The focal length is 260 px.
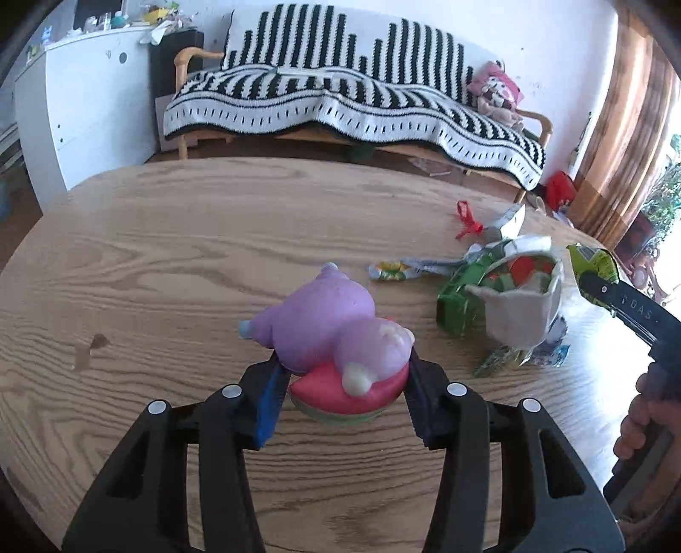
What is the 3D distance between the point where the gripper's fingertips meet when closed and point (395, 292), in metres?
0.081

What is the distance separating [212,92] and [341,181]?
806 millimetres

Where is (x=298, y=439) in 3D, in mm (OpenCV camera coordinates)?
(-23, 87, 119)

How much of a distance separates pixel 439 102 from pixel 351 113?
1.293ft

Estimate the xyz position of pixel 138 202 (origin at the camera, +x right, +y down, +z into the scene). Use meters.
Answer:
(-0.234, -0.085, 0.226)

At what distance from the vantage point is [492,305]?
13.7 cm

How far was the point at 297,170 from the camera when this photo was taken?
0.993ft

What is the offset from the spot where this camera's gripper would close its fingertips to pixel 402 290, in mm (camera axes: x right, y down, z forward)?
(47, -24, 69)

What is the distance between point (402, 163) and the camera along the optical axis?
149.2 cm

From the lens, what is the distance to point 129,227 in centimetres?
19.9

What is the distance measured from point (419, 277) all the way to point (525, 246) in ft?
0.336

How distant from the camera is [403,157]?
5.104 feet

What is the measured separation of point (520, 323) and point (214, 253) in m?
0.224

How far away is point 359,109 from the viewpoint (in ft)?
2.515

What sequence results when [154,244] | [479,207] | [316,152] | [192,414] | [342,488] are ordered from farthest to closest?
[316,152] → [479,207] → [154,244] → [342,488] → [192,414]

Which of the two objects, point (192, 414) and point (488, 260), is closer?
point (192, 414)

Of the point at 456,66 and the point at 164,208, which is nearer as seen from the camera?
the point at 164,208

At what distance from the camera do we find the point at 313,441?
0.392 feet

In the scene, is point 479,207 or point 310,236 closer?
point 310,236

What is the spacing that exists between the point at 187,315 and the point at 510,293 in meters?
0.200

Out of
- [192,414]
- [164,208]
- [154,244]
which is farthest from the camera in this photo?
[164,208]

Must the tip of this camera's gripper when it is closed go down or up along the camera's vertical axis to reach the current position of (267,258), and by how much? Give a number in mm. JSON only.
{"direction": "up", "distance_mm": 49}

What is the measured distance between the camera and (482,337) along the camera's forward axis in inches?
7.08

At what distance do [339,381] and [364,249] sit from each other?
0.506 feet

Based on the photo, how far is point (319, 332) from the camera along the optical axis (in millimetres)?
92

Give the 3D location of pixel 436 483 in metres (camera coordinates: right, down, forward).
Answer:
(0.054, 0.118, 0.107)

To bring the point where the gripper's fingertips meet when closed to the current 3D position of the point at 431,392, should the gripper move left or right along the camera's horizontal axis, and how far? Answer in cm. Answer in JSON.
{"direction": "right", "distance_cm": 3.0}
